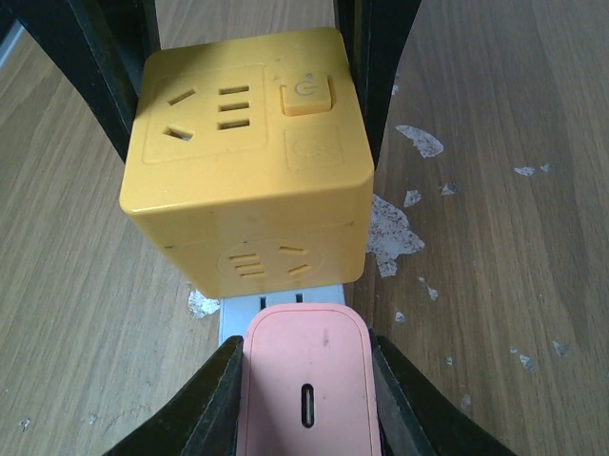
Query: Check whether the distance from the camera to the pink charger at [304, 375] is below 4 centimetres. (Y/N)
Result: N
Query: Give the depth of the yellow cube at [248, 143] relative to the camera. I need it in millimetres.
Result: 88
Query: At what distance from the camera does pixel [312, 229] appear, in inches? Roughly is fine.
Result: 4
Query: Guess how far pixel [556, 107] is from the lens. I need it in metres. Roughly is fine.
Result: 0.20
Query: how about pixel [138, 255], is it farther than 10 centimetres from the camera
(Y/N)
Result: Y
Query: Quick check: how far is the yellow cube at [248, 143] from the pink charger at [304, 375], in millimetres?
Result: 53
